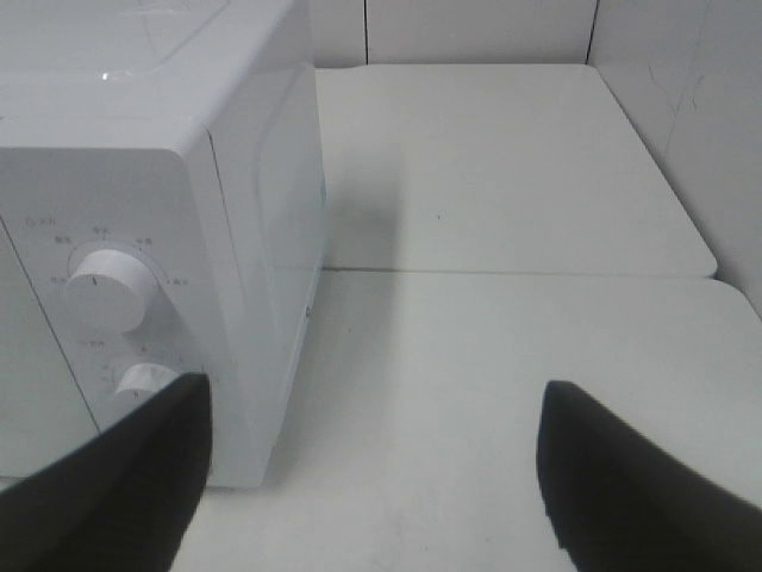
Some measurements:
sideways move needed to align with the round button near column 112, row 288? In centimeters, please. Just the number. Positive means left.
11.7
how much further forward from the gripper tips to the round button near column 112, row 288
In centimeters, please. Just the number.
14.8
